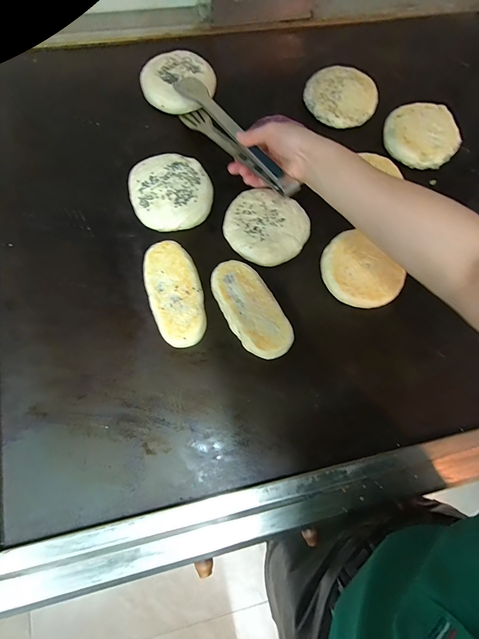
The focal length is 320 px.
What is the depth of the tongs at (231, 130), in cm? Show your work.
Edge pixels: (180, 78), (292, 195)
Real size ≈ 23.6 cm
Size in pixels = √((292 - 180)² + (195 - 78)²) = 162 px
Depth = focal length × real size / size in pixels = 320 × 23.6 / 162 = 46.6 cm
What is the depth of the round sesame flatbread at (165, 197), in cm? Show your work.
Edge pixels: (128, 192), (213, 192)
Real size ≈ 12.6 cm
Size in pixels = 213 - 128 = 85 px
Depth = focal length × real size / size in pixels = 320 × 12.6 / 85 = 47.4 cm
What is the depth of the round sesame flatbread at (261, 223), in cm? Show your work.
Edge pixels: (222, 228), (310, 228)
Real size ≈ 12.9 cm
Size in pixels = 310 - 222 = 88 px
Depth = focal length × real size / size in pixels = 320 × 12.9 / 88 = 46.9 cm
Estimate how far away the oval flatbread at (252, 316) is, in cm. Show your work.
Edge pixels: (221, 262), (279, 357)
Real size ≈ 15.1 cm
Size in pixels = √((279 - 221)² + (357 - 262)²) = 111 px
Depth = focal length × real size / size in pixels = 320 × 15.1 / 111 = 43.5 cm
